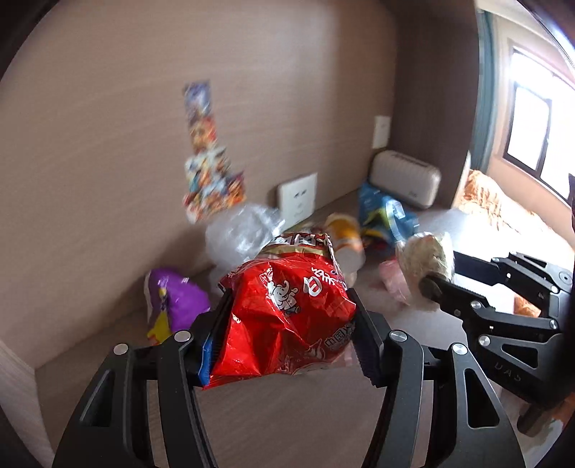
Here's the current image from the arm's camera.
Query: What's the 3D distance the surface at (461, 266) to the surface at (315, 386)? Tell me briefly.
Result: It's about 6.8 in.
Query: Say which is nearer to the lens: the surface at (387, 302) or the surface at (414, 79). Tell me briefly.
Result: The surface at (387, 302), by the look of it.
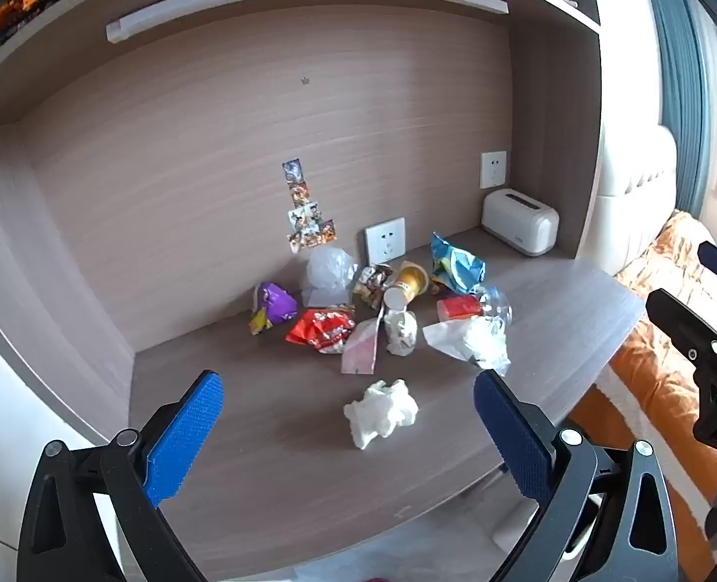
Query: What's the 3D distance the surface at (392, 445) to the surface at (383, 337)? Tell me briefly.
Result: It's about 6.9 in.
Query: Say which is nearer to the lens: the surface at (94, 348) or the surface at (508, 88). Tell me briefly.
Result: The surface at (94, 348), by the look of it.
